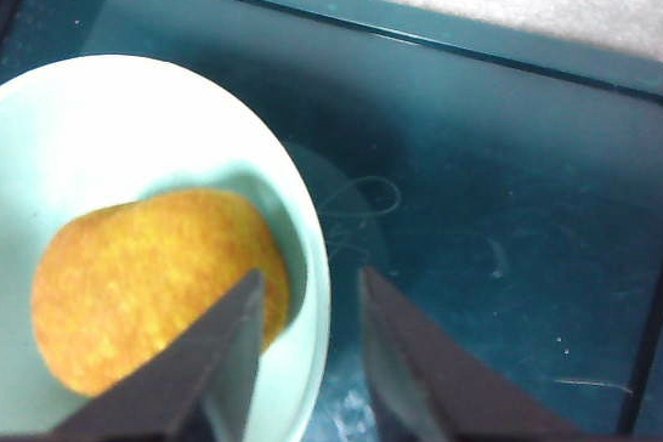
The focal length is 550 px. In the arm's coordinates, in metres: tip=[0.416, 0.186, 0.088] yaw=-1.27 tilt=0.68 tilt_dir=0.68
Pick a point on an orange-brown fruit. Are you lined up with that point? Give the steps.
Orange-brown fruit: pixel (153, 284)
Spot straight below the gripper: (312, 286)
Gap right in the picture ≈ -0.042 m
Gap up in the picture ≈ 0.000 m
Picture right, in the arm's axes = (cos(yaw), sin(yaw)) = (cos(-1.27), sin(-1.27)) = (0.296, -0.955)
Picture up, in the arm's axes = (-sin(yaw), cos(yaw)) = (0.955, 0.296)
Move = gap right · picture right + gap up · picture up = -0.042 · (0.296, -0.955) + 0.000 · (0.955, 0.296) = (-0.012, 0.040) m
New position = tip + move = (0.416, 0.186) + (-0.012, 0.040) = (0.404, 0.226) m
Length of the move = √((-0.012)² + 0.040²) = 0.042 m
Lined up (within 0.02 m)? 0.042 ≥ 0.02, so no
